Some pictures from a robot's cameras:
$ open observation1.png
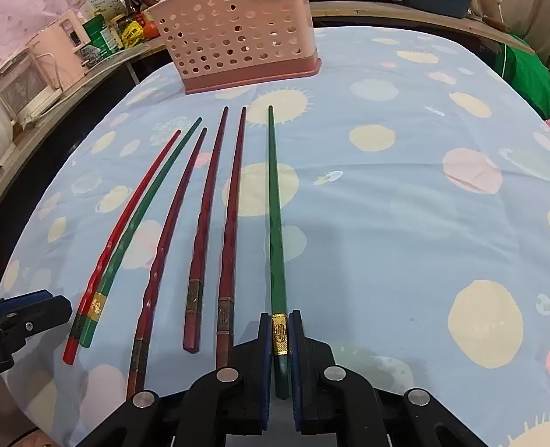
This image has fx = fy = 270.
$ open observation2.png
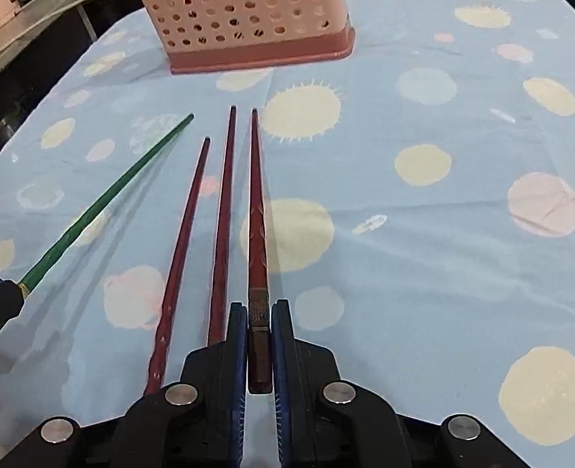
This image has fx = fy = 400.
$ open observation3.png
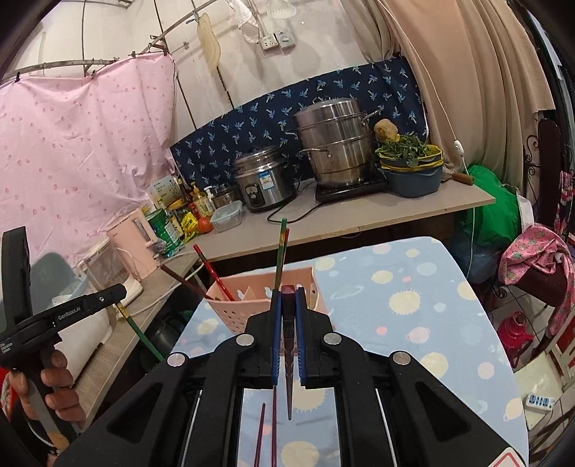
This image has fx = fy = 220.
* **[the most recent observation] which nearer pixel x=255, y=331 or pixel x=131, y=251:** pixel x=255, y=331
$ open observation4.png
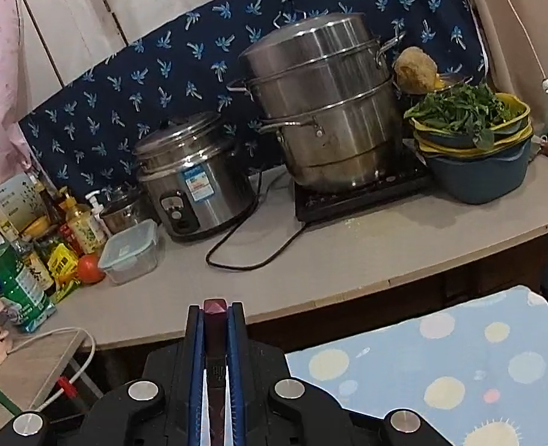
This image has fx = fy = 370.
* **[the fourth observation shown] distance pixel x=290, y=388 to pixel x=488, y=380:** 38.3 cm
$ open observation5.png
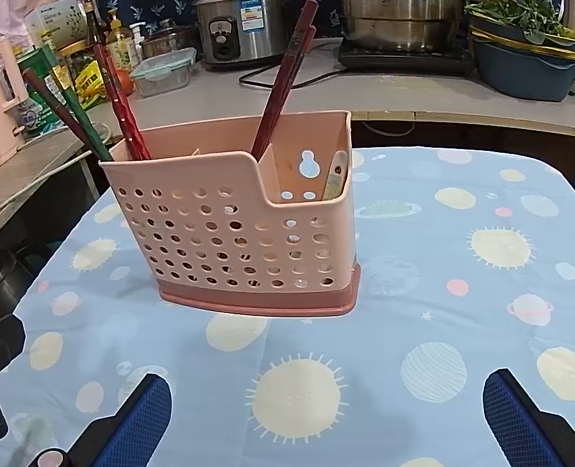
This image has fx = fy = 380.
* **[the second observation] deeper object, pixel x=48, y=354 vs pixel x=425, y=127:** pixel x=425, y=127
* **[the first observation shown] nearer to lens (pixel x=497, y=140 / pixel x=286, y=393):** pixel x=286, y=393
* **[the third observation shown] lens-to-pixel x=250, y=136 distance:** 108.2 cm
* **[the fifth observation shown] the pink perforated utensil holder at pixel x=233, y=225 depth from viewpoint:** 26.9 cm
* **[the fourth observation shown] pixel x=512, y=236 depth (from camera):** 49.0 cm
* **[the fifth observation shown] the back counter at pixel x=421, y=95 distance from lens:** 61.1 cm
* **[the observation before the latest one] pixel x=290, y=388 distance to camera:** 7.6 cm
